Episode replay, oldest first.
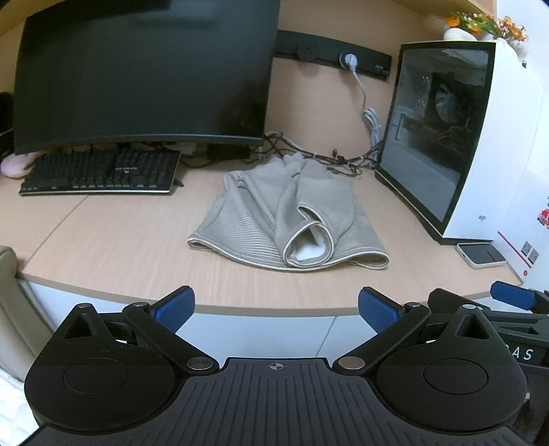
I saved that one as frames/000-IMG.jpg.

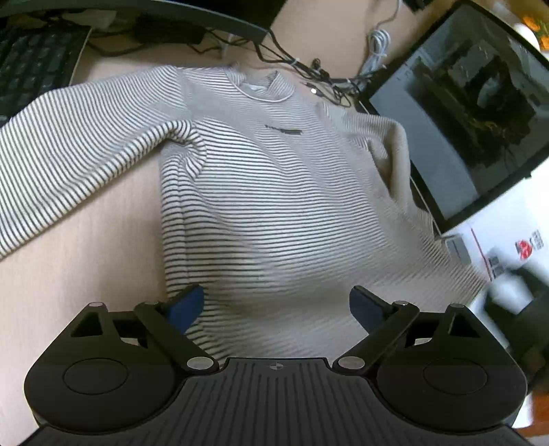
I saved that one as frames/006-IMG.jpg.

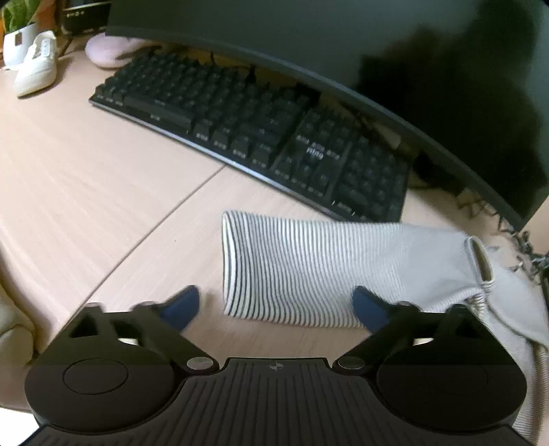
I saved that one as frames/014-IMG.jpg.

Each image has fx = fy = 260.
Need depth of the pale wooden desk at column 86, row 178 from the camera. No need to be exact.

The pale wooden desk at column 86, row 178 sits about 8 inches away.

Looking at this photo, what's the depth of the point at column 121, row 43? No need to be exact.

13 inches from the camera.

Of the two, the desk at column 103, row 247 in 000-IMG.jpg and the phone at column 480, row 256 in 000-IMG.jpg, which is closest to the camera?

I'd say the desk.

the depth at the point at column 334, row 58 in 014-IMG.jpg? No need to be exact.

Estimated at 9 inches.

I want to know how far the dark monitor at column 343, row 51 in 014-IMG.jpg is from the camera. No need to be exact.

The camera is 8 inches from the dark monitor at column 343, row 51 in 014-IMG.jpg.

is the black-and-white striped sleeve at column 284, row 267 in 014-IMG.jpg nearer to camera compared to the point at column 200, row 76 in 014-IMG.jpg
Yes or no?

Yes

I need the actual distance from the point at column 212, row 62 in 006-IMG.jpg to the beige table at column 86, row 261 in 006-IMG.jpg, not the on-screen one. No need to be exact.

About 13 inches apart.

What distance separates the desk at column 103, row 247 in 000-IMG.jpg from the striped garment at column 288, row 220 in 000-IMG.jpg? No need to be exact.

Somewhere around 11 inches.

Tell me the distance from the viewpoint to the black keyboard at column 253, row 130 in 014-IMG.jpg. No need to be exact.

The camera is 10 inches from the black keyboard at column 253, row 130 in 014-IMG.jpg.

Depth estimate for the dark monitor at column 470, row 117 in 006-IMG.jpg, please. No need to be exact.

I'd estimate 13 inches.

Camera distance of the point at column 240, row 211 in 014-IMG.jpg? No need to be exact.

Maybe 9 inches.

